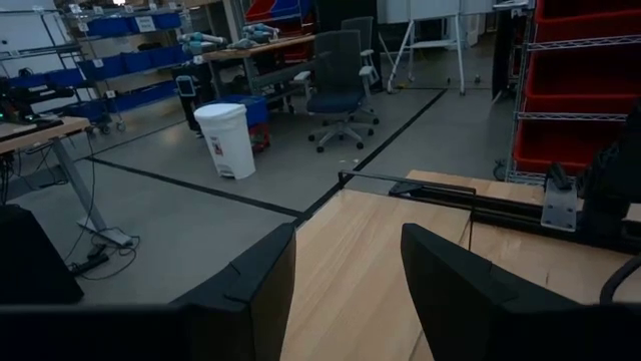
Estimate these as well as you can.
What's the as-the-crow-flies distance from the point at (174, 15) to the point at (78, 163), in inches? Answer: 112.3 in
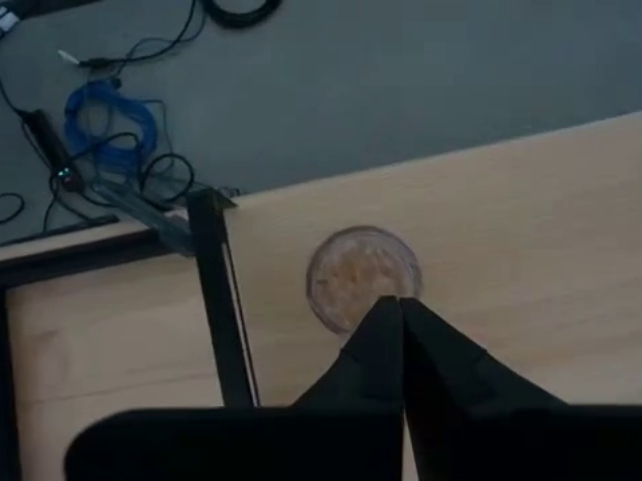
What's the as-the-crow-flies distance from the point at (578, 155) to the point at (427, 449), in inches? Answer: 6.6 in
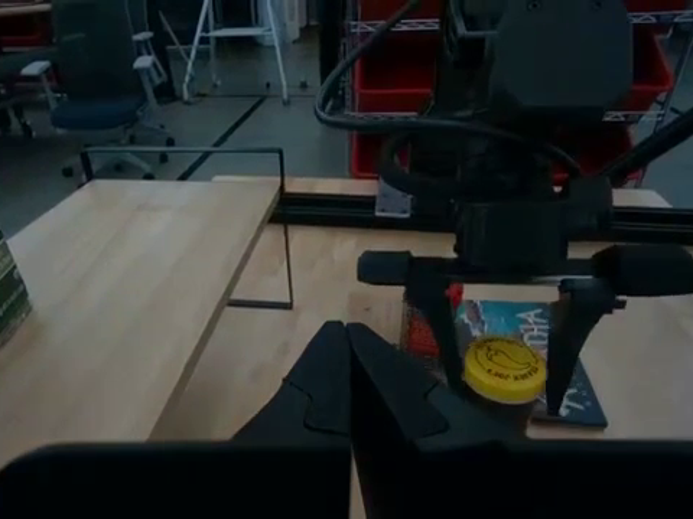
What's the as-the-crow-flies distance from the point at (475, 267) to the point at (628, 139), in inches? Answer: 75.7 in
